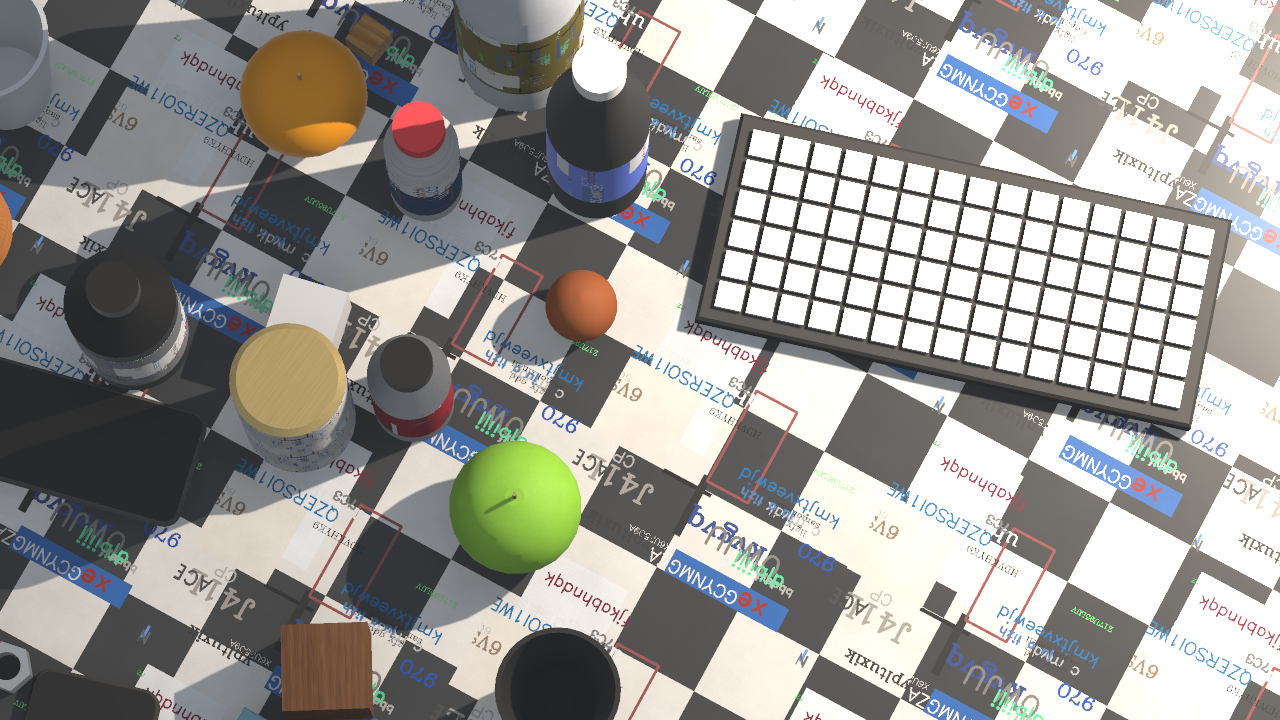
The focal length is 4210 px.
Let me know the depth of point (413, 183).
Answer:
2.44 m.
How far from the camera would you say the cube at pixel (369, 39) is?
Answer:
It's roughly 2.53 m from the lens.
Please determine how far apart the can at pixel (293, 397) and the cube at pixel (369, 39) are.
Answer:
Just about 0.26 m.
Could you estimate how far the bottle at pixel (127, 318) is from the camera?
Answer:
Approximately 2.39 m.
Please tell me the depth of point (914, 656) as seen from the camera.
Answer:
I'd estimate 2.48 m.
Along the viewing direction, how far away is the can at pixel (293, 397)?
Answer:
Somewhere near 2.38 m.
